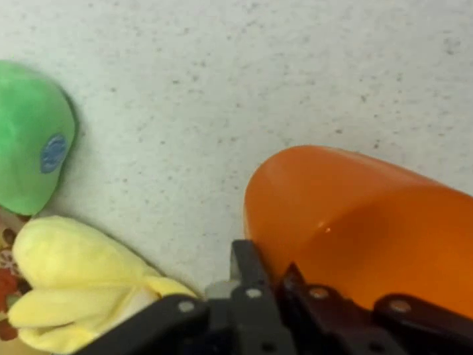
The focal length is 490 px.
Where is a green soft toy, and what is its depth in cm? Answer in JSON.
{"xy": [10, 118], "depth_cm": 23.3}
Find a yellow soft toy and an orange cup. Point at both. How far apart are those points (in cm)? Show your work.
Yellow soft toy: pixel (96, 283), depth ≈ 26.7 cm
Orange cup: pixel (431, 253), depth ≈ 16.4 cm
Difference across the image ≈ 13.0 cm
Depth difference = 26.7 - 16.4 = 10.3 cm
Total distance = √(difference across the image² + depth difference²) = √(13.0² + 10.3²) = 16.6 cm
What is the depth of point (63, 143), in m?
0.264
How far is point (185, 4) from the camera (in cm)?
22.4
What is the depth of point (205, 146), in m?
0.252
